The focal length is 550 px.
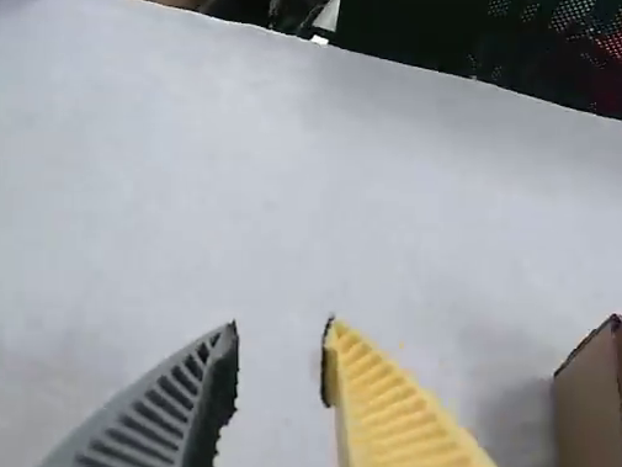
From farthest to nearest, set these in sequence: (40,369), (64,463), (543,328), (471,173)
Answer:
(471,173)
(543,328)
(40,369)
(64,463)

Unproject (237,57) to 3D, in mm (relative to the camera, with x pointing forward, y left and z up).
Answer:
(401, 54, 128)

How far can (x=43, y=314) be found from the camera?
9.28 inches

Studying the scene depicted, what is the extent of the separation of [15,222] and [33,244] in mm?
18

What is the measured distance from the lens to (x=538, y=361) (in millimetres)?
265

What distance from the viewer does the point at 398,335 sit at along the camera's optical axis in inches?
10.28

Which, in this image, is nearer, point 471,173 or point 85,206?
point 85,206

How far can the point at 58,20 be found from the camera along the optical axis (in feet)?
1.291

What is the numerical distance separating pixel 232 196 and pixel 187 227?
0.034 m

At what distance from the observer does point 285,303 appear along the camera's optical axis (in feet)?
0.861

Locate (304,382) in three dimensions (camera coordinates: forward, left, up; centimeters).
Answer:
(23.7, 0.3, -6.3)

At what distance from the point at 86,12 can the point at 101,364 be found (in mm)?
296

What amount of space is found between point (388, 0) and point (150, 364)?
41.9 cm

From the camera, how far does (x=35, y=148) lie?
0.992 feet

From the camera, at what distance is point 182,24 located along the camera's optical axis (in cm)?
41.9

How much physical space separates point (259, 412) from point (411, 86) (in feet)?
0.905

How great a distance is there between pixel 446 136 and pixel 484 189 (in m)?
0.051

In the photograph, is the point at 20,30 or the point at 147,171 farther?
the point at 20,30

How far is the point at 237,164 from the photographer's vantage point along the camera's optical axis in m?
0.323

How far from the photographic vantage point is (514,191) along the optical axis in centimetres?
35.0

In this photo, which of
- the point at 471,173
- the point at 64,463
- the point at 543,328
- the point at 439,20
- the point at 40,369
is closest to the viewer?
the point at 64,463

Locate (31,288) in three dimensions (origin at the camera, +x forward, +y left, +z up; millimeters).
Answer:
(243, 125, -25)
